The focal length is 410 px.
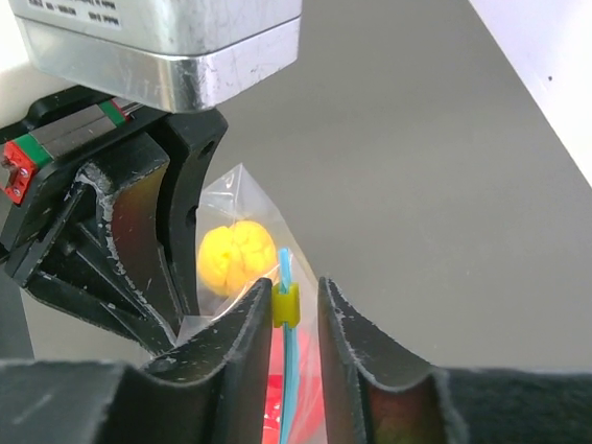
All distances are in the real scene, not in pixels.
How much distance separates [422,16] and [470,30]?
85 millimetres

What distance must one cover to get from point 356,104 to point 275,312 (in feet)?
1.448

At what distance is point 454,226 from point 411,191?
6.6 cm

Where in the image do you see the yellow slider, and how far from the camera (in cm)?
(287,303), 13.6 cm

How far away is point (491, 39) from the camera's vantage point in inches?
25.86

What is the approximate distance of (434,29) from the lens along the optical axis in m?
0.630

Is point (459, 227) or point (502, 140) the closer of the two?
point (459, 227)

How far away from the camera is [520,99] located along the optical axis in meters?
0.614

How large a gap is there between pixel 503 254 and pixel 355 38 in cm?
35.4

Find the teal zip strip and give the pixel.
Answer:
[287, 396]

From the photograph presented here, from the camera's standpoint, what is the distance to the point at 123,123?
109 mm

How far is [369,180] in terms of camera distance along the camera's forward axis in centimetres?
48.6

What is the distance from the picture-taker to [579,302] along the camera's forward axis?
1.608 ft

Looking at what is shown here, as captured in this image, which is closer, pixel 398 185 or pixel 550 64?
pixel 398 185

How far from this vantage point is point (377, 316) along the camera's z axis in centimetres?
42.0

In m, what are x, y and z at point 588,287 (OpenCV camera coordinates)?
(0.370, 0.083, 0.502)

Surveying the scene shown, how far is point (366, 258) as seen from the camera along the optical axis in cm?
44.4

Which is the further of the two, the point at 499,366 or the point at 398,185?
the point at 398,185

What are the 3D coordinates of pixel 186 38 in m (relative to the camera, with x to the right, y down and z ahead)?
(-0.018, -0.030, 0.068)
